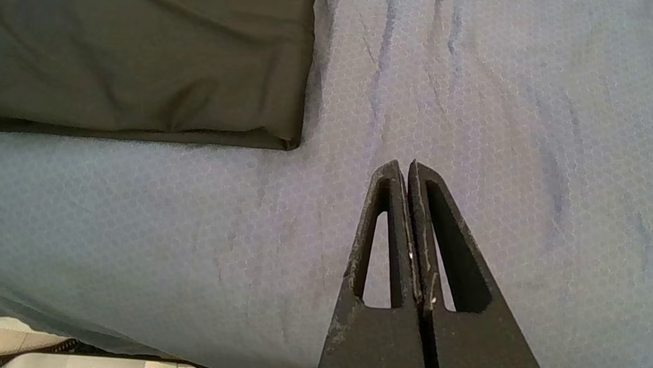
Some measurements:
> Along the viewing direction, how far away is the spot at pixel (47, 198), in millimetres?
Roughly 333 millimetres
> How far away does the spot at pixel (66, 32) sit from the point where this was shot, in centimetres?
Roughly 35.7 centimetres
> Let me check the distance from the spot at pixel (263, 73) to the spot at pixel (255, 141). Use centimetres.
Roughly 5.3 centimetres
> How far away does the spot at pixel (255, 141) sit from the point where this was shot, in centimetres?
Roughly 31.9 centimetres
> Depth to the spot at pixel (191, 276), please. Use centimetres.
Roughly 31.9 centimetres
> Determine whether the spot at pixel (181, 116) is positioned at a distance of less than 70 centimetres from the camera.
Yep
